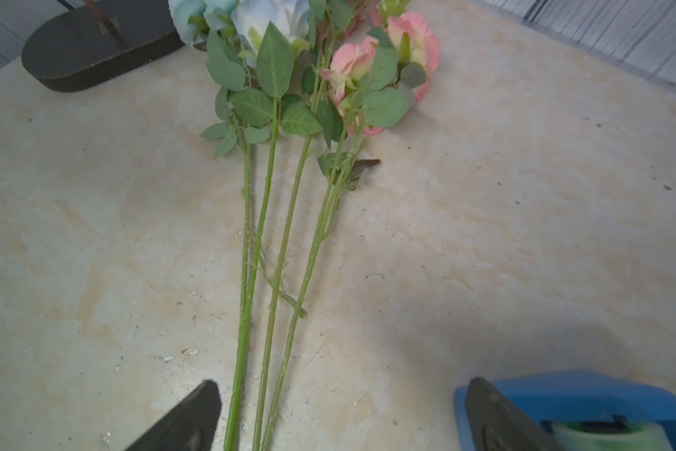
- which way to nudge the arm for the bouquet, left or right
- left
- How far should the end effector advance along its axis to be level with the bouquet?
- roughly 21.3 centimeters
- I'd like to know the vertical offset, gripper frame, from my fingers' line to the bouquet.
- up by 13.1 centimeters
